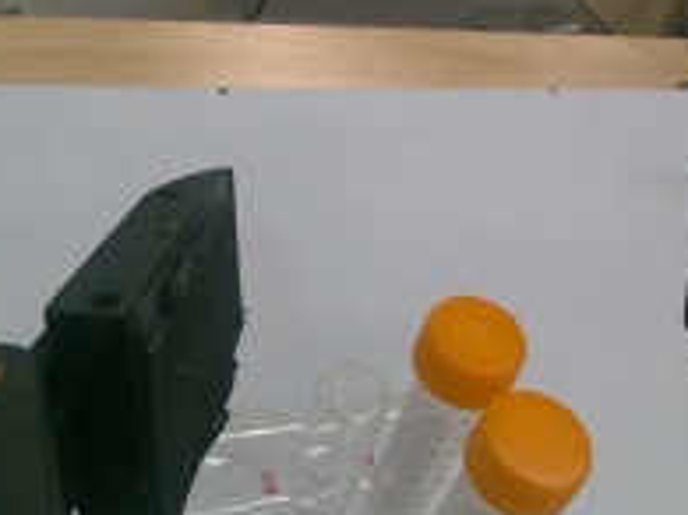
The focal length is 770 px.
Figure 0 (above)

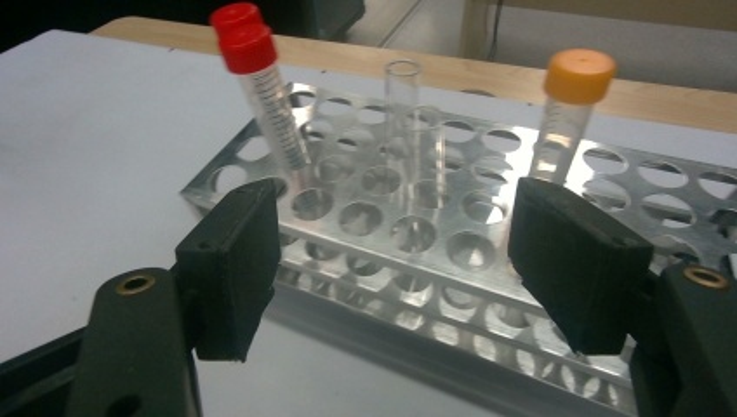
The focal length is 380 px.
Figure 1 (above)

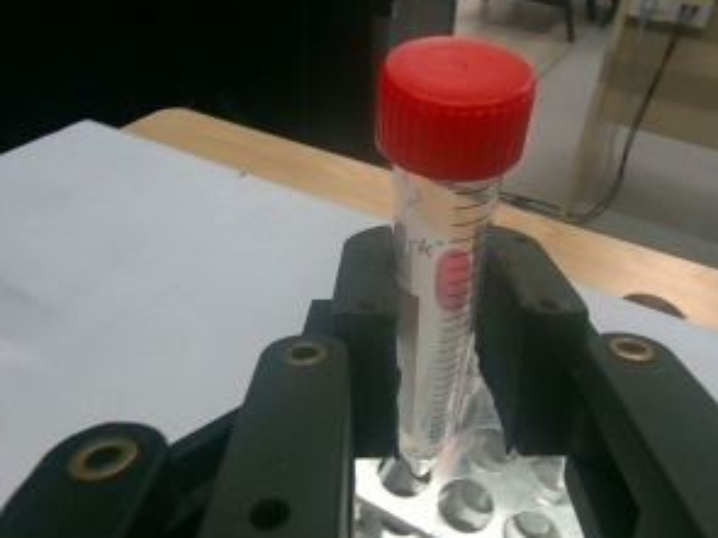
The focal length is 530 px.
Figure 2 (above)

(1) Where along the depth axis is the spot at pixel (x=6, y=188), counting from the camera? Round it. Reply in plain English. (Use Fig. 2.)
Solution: The estimated depth of the spot at pixel (x=6, y=188) from the camera is 46cm.
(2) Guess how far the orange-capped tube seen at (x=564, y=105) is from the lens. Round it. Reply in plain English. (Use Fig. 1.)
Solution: From where the picture was taken, the orange-capped tube seen at (x=564, y=105) is about 13cm away.
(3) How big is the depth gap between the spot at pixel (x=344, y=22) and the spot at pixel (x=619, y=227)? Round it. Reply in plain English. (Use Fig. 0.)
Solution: The offset in depth of the spot at pixel (x=344, y=22) relative to the spot at pixel (x=619, y=227) is 147cm.
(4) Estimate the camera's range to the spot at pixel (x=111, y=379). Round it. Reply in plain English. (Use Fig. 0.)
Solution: Measured from the camera, the spot at pixel (x=111, y=379) is 7cm away.
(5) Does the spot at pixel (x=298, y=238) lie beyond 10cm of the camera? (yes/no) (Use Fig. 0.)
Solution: Yes
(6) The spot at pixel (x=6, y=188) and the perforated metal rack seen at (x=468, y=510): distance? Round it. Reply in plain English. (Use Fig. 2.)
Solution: The real-world distance between the spot at pixel (x=6, y=188) and the perforated metal rack seen at (x=468, y=510) is approximately 46cm.
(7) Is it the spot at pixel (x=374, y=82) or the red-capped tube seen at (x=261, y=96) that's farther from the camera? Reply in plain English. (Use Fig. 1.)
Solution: When the spot at pixel (x=374, y=82) and the red-capped tube seen at (x=261, y=96) are compared by camera distance, the farther is the spot at pixel (x=374, y=82).
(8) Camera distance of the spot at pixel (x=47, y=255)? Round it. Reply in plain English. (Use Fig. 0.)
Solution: The distance between the lens and the spot at pixel (x=47, y=255) is 30cm.
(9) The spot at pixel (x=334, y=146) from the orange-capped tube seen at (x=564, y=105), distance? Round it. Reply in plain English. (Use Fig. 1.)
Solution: The real-world distance between the spot at pixel (x=334, y=146) and the orange-capped tube seen at (x=564, y=105) is approximately 10cm.
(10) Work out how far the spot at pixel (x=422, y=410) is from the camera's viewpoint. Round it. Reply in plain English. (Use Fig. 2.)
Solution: The distance between the lens and the spot at pixel (x=422, y=410) is 10cm.
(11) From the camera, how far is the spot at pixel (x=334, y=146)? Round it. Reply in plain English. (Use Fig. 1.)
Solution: The spot at pixel (x=334, y=146) has a depth from the camera of 19cm.
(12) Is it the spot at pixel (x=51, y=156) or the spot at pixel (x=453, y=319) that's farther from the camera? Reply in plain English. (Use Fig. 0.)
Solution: Of the spot at pixel (x=51, y=156) and the spot at pixel (x=453, y=319), the camera is farther from the spot at pixel (x=51, y=156).
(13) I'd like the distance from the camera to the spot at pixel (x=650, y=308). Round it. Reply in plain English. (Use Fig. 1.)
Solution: Relative to the camera, the spot at pixel (x=650, y=308) sits at a depth of 7cm.
